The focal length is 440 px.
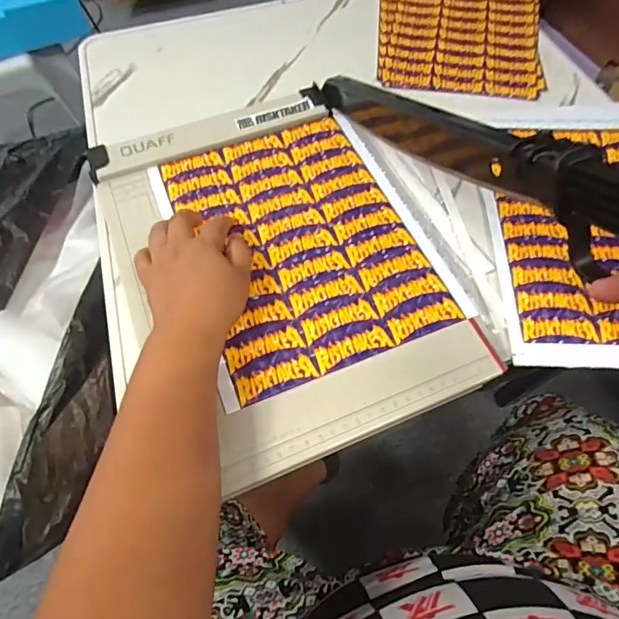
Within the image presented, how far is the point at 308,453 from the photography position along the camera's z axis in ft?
1.007

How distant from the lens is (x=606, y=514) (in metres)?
0.390

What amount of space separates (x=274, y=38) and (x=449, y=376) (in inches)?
19.85

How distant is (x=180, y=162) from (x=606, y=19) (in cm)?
118.7

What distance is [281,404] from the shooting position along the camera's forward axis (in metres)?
0.324

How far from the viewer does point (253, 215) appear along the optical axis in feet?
1.333

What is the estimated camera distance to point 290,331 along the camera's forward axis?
0.351 m

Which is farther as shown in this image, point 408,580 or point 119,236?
point 119,236

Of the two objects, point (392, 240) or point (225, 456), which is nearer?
point (225, 456)

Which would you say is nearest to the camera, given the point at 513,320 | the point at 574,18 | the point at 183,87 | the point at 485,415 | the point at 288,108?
the point at 513,320

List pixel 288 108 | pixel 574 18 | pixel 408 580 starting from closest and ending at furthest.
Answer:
1. pixel 408 580
2. pixel 288 108
3. pixel 574 18

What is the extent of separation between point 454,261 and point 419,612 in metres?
0.280

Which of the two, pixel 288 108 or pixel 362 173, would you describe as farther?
pixel 288 108

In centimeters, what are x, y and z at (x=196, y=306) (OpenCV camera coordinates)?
(-7.9, -0.2, 31.0)

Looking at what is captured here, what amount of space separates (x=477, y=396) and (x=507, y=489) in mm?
437

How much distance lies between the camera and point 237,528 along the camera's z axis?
47.1 cm

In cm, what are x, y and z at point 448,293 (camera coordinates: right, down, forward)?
(11.3, -1.3, 36.3)

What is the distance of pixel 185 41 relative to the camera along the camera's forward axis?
1.919 feet

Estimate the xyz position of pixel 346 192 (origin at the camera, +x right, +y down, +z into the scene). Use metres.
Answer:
(0.035, -0.110, 0.418)

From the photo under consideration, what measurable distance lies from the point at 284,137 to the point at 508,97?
0.272m

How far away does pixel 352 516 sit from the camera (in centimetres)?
77.0

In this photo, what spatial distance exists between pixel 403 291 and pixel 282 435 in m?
0.151

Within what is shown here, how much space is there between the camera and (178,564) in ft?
0.747
